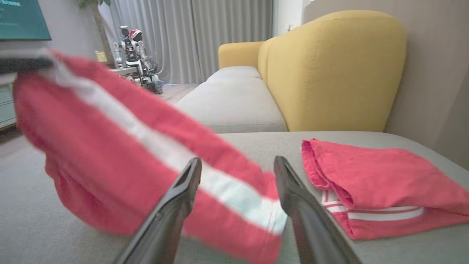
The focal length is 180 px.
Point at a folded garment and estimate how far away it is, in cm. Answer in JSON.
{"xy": [380, 183], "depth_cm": 23.8}
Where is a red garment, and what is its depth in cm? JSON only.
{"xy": [120, 146], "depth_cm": 17.7}
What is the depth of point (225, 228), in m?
0.178
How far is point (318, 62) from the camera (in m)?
0.538
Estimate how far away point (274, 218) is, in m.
0.200
